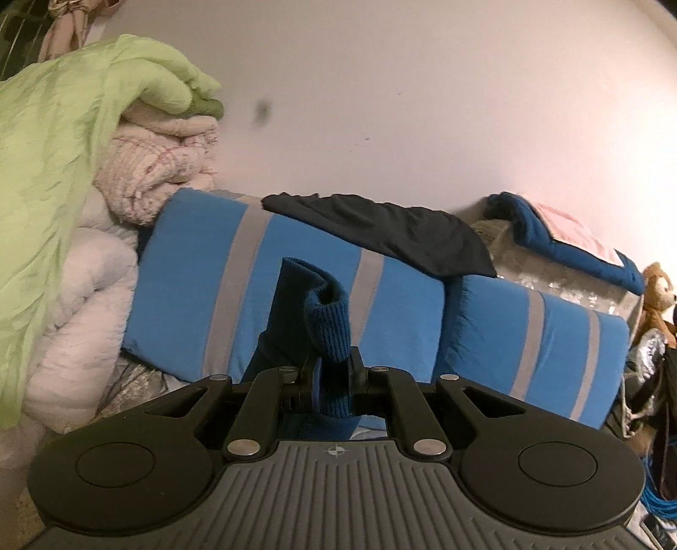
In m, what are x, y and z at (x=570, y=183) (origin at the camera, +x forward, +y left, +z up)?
(0.753, -0.743, 0.316)

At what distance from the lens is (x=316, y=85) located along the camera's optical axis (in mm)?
729

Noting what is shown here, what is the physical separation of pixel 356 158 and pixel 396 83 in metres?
0.246

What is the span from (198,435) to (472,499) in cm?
6.0

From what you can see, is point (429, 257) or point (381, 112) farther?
point (381, 112)

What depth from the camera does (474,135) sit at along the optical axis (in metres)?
0.747

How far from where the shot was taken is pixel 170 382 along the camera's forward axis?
0.465 m

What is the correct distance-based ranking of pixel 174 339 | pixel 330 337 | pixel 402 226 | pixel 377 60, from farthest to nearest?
pixel 377 60
pixel 402 226
pixel 174 339
pixel 330 337

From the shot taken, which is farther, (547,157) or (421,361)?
(547,157)

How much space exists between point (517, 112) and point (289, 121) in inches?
26.11

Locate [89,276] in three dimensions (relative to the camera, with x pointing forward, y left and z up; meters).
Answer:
(0.320, 0.320, 0.010)

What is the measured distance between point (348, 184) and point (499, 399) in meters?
0.784

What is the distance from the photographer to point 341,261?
20.45 inches

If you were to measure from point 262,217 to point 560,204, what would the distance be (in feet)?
2.858

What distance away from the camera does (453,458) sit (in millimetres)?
57

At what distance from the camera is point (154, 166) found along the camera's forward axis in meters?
0.436

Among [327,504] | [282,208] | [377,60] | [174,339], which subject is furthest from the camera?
[377,60]

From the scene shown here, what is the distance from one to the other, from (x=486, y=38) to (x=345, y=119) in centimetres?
53.7

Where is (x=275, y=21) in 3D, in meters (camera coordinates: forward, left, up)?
(0.667, 0.172, 0.762)

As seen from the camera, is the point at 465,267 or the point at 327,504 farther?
the point at 465,267

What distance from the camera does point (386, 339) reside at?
20.55 inches

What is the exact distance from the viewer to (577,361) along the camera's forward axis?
1.753 feet

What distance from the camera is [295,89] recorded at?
0.734m
